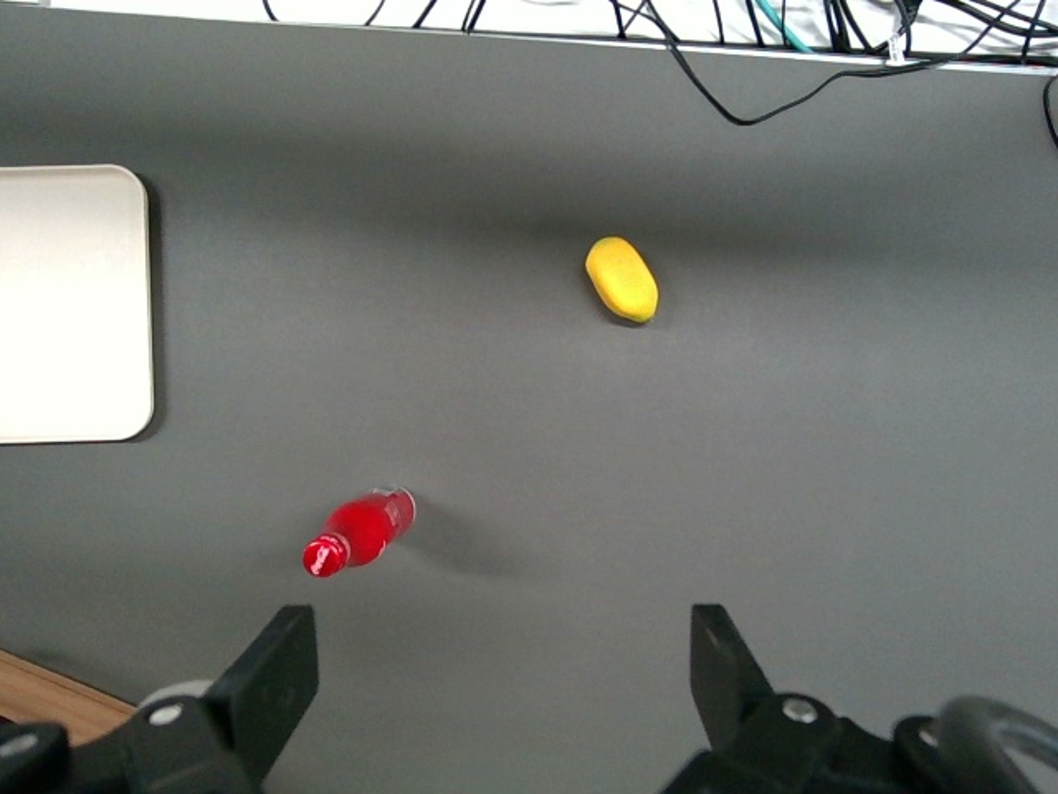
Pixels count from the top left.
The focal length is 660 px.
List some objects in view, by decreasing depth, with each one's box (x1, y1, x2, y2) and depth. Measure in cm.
yellow mango: [585, 237, 658, 323], 58.1 cm
red bottle: [303, 490, 415, 577], 51.8 cm

